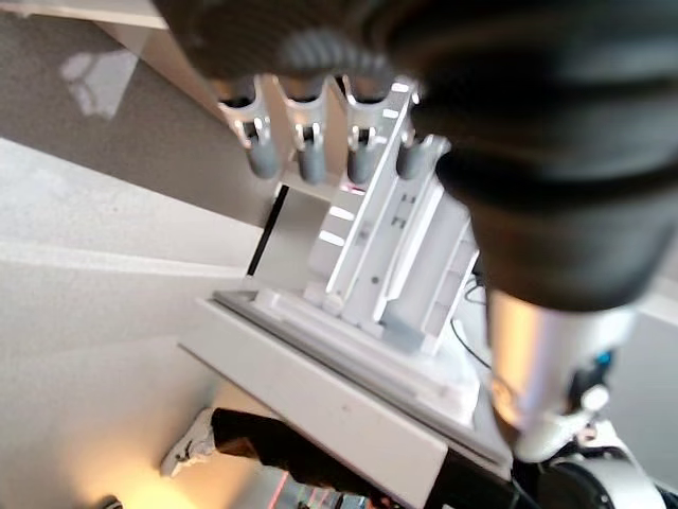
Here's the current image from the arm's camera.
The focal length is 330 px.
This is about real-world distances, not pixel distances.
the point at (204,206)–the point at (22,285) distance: 37 centimetres
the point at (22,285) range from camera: 55 centimetres
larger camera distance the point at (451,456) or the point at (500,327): the point at (451,456)
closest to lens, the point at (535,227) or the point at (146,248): the point at (535,227)
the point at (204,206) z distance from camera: 81 centimetres
